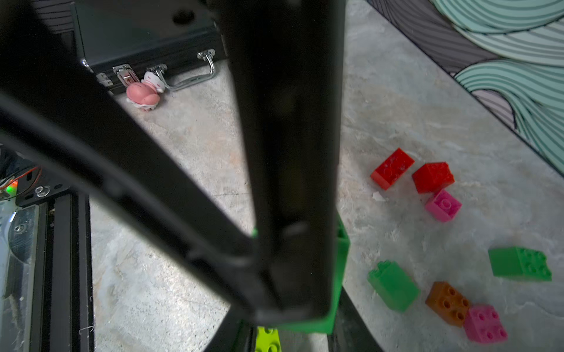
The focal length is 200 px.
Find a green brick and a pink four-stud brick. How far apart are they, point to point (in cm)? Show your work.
Green brick: pixel (518, 263), depth ≈ 24.4 cm
Pink four-stud brick: pixel (441, 206), depth ≈ 29.0 cm
Offset in the image plane ≈ 8.4 cm
Depth offset = 29.0 - 24.4 = 4.6 cm
Straight-line distance = √(offset in the image plane² + depth offset²) = √(8.4² + 4.6²) = 9.6 cm
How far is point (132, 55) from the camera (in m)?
0.343
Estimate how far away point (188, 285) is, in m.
0.245
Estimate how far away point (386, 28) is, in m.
0.508
